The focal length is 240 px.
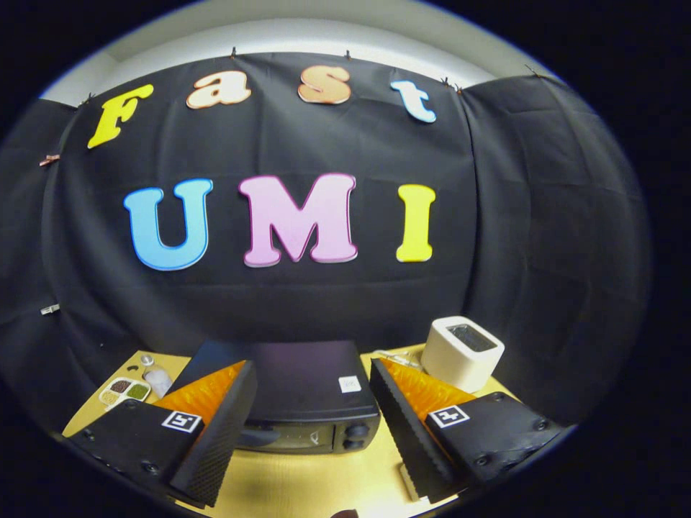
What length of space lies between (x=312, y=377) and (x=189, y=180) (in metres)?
0.730

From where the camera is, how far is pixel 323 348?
15.99 inches

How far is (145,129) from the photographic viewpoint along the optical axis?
48.7cm

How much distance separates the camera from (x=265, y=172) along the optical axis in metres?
0.673

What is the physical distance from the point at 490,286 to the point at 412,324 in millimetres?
422

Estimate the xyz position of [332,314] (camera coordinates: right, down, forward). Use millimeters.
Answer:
(-43, 224, 804)

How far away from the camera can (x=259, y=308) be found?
0.731 meters

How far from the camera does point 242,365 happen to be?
0.126 metres

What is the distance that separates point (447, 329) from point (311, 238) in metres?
0.512

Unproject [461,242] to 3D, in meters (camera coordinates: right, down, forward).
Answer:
(0.511, -0.088, 0.942)

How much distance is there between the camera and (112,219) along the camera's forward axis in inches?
20.18

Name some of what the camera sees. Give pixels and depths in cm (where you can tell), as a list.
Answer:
- table (303, 481)
- boxy black toaster oven (303, 392): 28.1 cm
- tray (125, 392)
- cloth wall (288, 301): 75.6 cm

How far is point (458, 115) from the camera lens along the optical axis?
85.1cm

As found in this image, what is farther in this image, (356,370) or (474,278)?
(474,278)

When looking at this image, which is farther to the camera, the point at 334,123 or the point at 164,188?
the point at 334,123

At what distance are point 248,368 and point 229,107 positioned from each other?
0.895 metres

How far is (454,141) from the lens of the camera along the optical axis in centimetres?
87.1

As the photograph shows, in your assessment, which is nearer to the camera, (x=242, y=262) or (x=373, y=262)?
(x=242, y=262)
